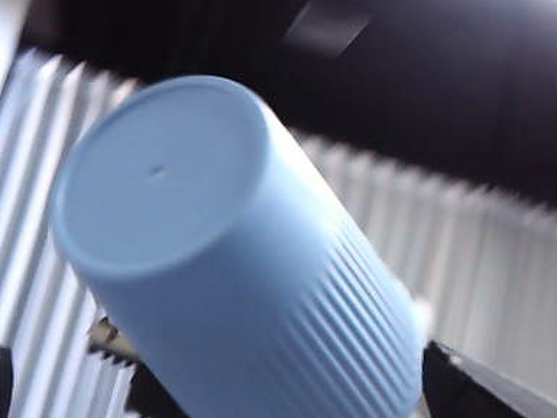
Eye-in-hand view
how much do we translate the arm in the plane normal to the approach direction to target the pale blue cup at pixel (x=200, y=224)
A: 0.4 centimetres left and 2.2 centimetres up B: 0.4 centimetres left and 2.2 centimetres down
Answer:
A
Along the line the hand is pointing, how far ahead of the fingertips does the pale blue cup lie?
A: 2.3 centimetres B: 4.4 centimetres
Answer:
A
